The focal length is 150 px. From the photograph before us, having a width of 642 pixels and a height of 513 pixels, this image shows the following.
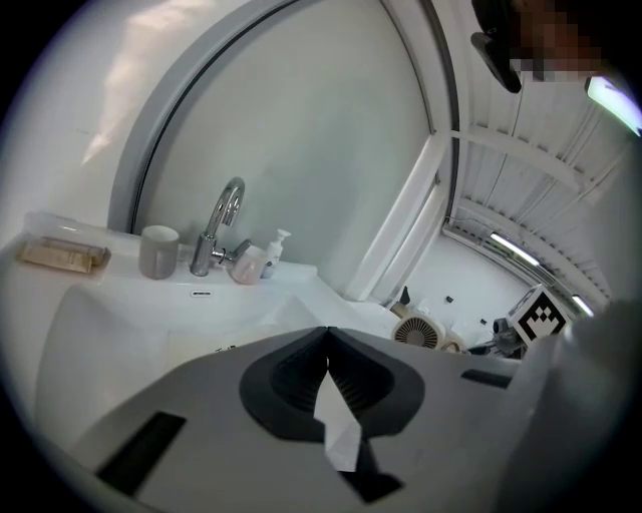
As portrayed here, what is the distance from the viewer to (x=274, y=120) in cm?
42.4

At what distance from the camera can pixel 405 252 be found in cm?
232.2

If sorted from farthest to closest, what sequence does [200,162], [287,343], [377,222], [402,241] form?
[402,241], [377,222], [200,162], [287,343]

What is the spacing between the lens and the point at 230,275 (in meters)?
0.404

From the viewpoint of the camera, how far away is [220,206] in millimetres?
292

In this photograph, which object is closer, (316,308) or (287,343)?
(287,343)

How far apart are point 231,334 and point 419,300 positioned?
4.495 metres

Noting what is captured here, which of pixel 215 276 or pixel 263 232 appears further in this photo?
pixel 263 232

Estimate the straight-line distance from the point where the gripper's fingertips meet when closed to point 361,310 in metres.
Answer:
1.455

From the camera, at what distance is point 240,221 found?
0.536m

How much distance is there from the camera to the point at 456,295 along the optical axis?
3.227 m

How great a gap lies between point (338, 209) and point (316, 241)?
23.7 centimetres

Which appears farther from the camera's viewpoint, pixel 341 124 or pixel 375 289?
pixel 375 289

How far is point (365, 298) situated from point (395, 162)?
138.0 cm

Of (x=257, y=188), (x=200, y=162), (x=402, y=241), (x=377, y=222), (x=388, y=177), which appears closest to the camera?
(x=200, y=162)

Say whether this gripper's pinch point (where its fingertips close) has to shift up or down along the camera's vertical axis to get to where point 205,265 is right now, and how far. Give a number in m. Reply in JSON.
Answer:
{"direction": "up", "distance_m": 0.029}

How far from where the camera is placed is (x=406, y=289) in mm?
2583

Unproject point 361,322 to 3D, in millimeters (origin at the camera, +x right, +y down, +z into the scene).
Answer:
(146, 269, 569)

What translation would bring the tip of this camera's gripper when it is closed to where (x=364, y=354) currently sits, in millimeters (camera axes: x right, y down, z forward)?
(12, -2, -41)

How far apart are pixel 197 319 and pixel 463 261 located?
5.012 metres

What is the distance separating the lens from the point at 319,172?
669mm

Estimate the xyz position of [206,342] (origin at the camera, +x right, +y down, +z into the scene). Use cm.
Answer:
(-31.3, 22.9, 30.5)

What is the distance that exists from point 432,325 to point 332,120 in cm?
82.3

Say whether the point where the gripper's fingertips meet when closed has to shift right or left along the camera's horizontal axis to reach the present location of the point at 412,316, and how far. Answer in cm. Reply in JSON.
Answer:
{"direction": "right", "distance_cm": 11.6}

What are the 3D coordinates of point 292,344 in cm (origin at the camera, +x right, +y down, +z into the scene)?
(-1.8, 5.0, 7.6)

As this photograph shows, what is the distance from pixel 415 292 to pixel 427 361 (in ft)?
14.904

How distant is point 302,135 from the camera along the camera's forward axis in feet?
1.705
